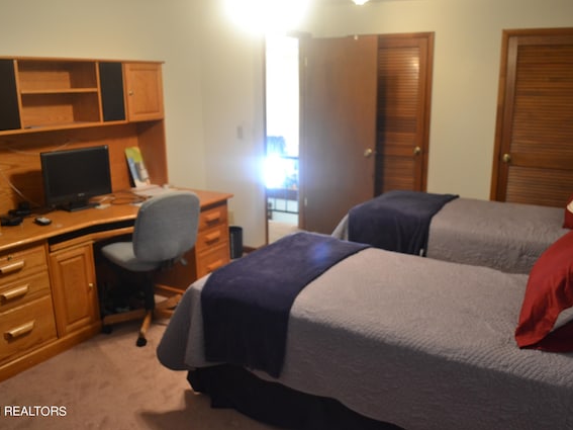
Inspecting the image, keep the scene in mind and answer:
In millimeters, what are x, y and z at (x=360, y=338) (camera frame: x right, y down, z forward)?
(281, 469, 1982)

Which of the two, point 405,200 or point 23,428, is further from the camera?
point 405,200

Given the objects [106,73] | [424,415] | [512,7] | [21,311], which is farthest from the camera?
[512,7]

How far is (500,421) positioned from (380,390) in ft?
1.40

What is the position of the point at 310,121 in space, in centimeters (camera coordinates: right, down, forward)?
(24, -90, 507)

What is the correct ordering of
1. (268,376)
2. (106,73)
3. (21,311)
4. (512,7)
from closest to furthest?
(268,376)
(21,311)
(106,73)
(512,7)

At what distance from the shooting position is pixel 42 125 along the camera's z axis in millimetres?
3284

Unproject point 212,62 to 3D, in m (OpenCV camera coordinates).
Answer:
(-0.64, -1.33, 4.58)

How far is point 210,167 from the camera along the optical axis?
484 cm

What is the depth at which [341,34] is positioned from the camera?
15.9 feet

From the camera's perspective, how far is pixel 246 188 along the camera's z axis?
15.6 feet

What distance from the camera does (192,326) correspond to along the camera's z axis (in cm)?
237

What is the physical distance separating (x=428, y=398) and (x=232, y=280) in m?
0.98

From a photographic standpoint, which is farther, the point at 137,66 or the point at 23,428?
the point at 137,66

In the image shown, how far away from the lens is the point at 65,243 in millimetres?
3036

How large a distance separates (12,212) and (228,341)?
5.87 feet

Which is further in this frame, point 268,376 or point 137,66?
point 137,66

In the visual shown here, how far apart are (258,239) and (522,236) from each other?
2459 millimetres

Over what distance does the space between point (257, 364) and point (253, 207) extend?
2670 millimetres

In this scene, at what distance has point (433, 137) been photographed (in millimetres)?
4610

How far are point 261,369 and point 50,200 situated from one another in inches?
74.0

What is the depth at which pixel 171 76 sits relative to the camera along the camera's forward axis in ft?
14.3

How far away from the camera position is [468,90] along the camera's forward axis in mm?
4382
